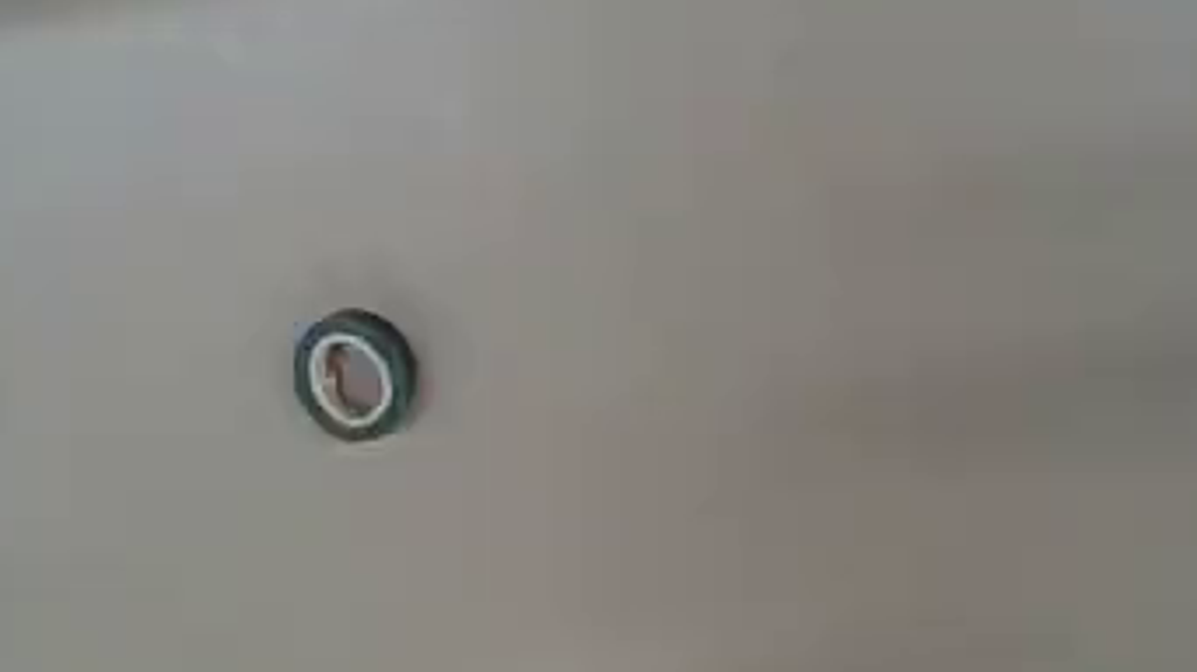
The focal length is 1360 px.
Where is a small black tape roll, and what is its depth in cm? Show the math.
Pixel: (351, 372)
Opposite edges: (357, 313), (357, 439)
Size in pixels = 439 - 313 = 126 px
Actual size ~ 5.6 cm
Distance = focal length * actual size / size in pixels = 1360 * 5.6 / 126 = 60.4 cm
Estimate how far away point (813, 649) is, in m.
0.621
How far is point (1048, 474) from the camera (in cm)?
60.1
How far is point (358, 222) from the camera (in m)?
0.586
